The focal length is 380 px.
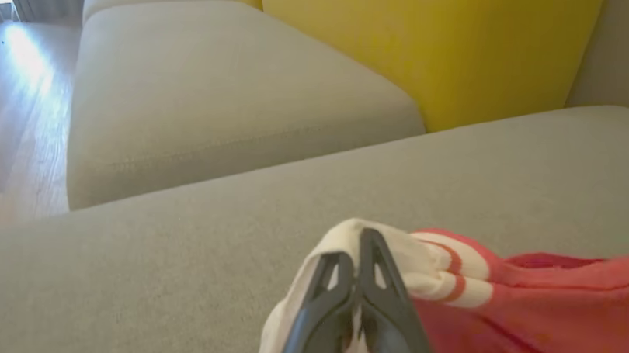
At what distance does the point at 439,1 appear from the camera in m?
0.644

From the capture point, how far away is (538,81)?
0.677 meters

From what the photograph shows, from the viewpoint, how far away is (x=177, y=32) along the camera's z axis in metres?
0.981

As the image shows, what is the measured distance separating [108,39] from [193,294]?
914 mm

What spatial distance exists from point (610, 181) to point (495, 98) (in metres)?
0.339

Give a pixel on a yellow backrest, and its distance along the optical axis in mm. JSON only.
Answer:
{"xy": [431, 5], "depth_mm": 663}

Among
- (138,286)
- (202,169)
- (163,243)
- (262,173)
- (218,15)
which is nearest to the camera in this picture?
(138,286)

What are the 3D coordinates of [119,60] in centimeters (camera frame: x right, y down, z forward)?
(-37.7, -22.4, 79.2)

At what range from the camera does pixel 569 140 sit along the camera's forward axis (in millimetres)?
434

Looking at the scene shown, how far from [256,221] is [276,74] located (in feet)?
1.478

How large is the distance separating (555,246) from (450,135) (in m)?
0.213

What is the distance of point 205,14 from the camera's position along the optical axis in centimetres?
118.8

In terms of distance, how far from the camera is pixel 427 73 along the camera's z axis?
0.700m

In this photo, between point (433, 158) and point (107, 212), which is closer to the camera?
point (107, 212)

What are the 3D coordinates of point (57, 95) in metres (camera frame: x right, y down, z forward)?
(-1.062, -0.333, 1.694)

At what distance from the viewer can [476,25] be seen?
59.9 centimetres

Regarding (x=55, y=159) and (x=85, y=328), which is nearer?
(x=85, y=328)

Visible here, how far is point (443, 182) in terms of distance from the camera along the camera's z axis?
0.355m
